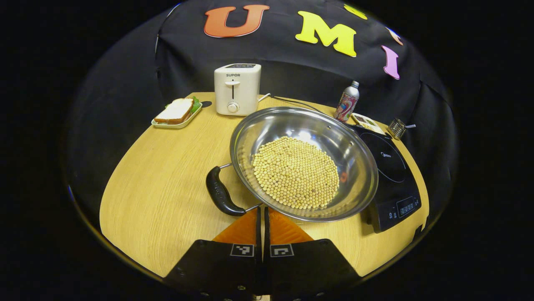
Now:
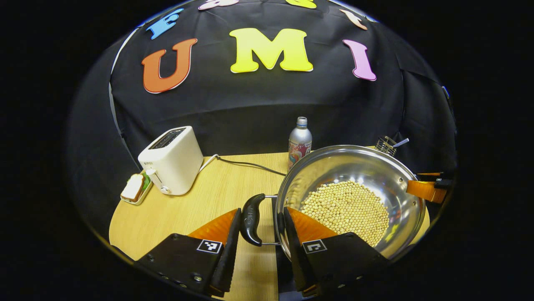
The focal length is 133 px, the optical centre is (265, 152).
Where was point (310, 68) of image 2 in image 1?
[354, 55]
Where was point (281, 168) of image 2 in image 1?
[328, 113]
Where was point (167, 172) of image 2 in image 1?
[249, 88]
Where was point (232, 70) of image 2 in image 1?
[297, 37]
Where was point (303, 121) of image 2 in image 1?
[356, 83]
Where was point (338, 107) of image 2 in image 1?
[366, 88]
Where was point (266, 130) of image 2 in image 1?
[311, 88]
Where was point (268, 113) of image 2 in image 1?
[317, 75]
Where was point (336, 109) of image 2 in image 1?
[365, 89]
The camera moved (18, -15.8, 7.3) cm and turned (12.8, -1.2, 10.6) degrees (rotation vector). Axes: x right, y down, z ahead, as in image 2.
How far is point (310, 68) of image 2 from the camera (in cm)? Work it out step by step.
In image 1: (354, 55)
Lens distortion: too large to triangulate
Depth by eye ~ 43.4 cm
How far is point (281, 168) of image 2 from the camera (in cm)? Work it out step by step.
In image 1: (328, 113)
Lens distortion: too large to triangulate
Depth by eye ~ 41.1 cm
